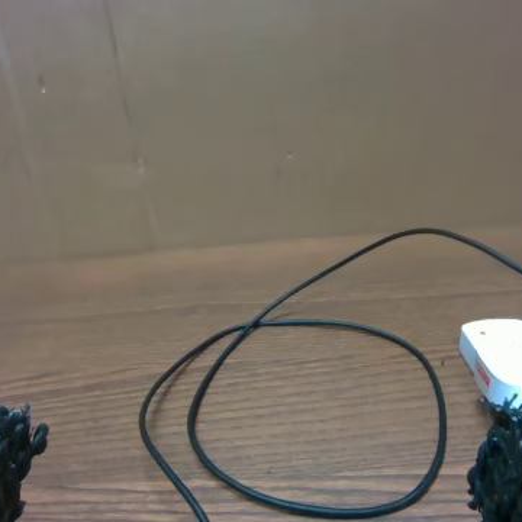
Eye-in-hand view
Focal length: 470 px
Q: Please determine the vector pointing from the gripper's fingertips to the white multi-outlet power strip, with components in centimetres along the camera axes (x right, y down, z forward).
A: [16.1, 3.5, 19.5]
